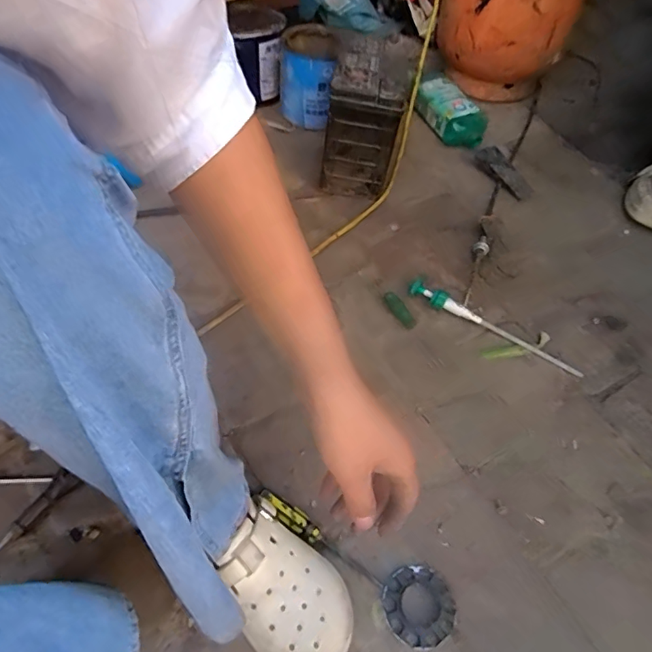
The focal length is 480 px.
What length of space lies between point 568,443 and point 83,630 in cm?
59.2

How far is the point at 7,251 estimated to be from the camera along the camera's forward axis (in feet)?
0.575

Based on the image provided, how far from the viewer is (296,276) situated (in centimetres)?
32.2

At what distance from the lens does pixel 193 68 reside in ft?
0.883

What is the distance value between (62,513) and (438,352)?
54.7 cm

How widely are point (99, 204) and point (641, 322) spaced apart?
842 mm

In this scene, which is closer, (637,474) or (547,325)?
(637,474)

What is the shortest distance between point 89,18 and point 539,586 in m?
0.643

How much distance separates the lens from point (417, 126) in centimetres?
113.9

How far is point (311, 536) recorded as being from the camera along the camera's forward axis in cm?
55.5

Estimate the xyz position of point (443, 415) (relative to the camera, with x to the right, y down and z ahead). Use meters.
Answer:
(0.165, 0.125, 0.675)

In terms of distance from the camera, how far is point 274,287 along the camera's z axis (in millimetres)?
322

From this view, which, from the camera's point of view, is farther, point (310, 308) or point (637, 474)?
point (637, 474)

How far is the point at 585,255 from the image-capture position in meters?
0.901

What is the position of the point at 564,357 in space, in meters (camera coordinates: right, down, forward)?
(0.361, 0.048, 0.731)

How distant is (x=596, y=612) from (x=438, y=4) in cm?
125.6

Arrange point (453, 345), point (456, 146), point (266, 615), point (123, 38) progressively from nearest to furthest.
point (123, 38) < point (266, 615) < point (453, 345) < point (456, 146)

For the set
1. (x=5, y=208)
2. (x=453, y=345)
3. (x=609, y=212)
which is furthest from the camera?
(x=609, y=212)

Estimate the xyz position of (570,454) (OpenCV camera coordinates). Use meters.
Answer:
(0.327, 0.172, 0.646)

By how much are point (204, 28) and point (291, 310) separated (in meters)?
0.170

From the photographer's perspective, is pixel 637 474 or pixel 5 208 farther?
pixel 637 474

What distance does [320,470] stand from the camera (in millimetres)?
608

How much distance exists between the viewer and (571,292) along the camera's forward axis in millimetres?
845
